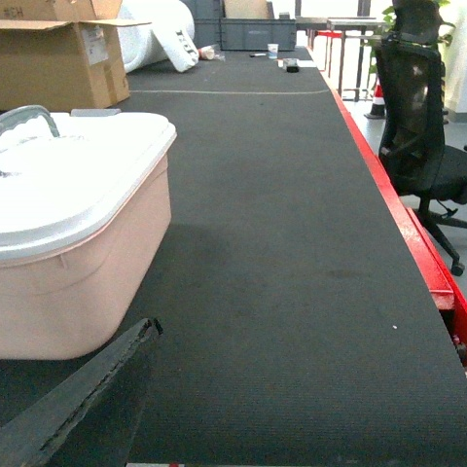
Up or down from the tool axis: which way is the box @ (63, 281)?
down
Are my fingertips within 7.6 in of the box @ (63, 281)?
no
